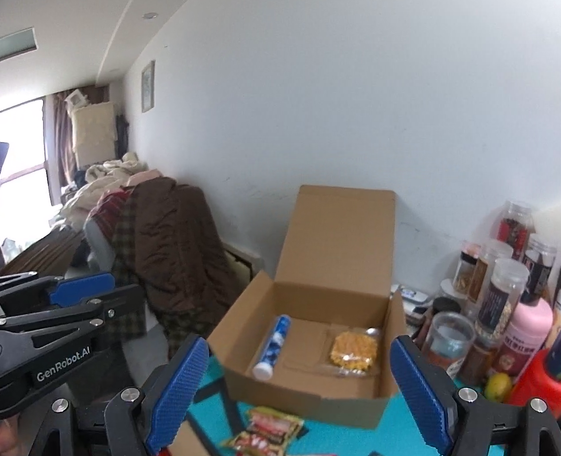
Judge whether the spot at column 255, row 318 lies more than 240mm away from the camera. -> Yes
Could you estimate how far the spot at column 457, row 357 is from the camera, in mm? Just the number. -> 324
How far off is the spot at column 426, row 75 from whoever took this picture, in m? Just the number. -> 0.447
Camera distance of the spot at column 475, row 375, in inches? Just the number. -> 12.9
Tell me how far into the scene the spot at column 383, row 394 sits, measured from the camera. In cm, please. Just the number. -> 31.5
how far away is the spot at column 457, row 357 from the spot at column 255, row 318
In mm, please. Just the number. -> 348
